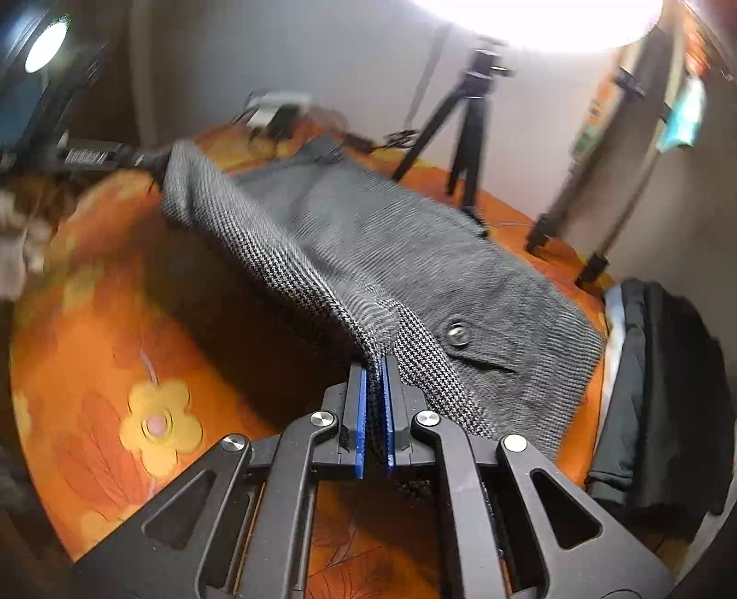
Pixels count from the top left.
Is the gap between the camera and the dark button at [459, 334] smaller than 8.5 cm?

Nope

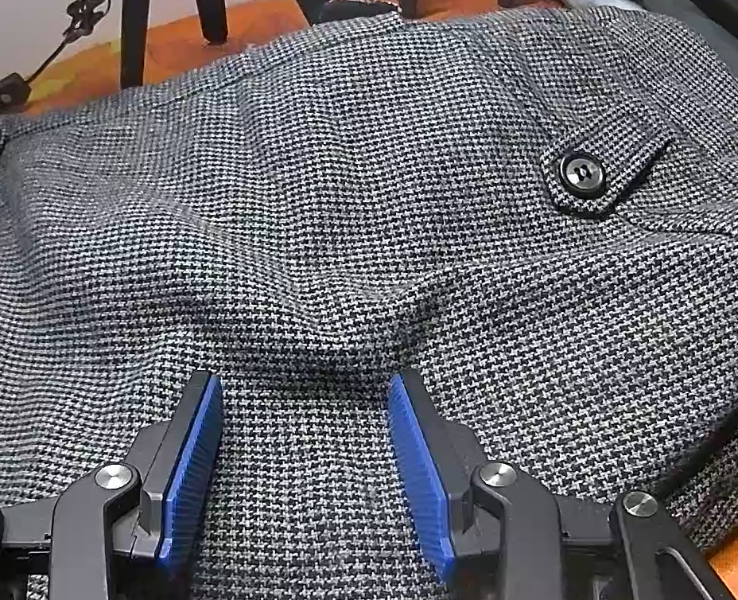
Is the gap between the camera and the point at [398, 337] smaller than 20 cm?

Yep

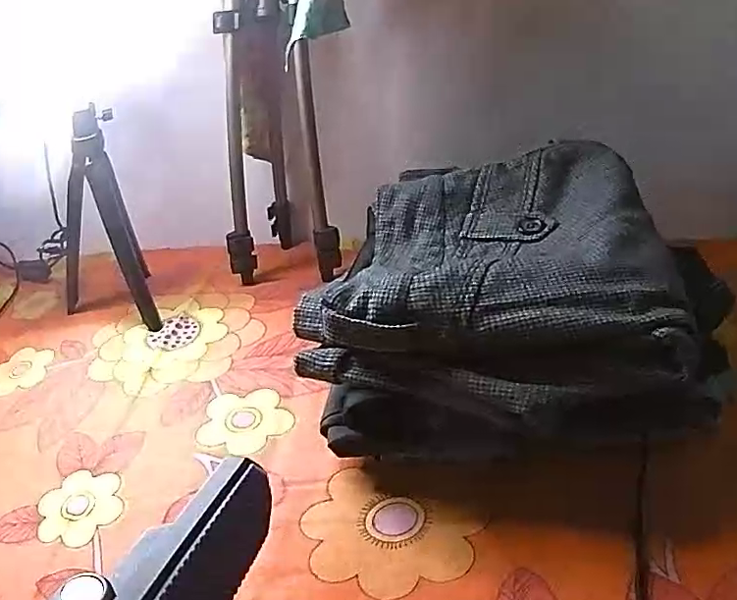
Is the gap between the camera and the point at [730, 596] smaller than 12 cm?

Nope

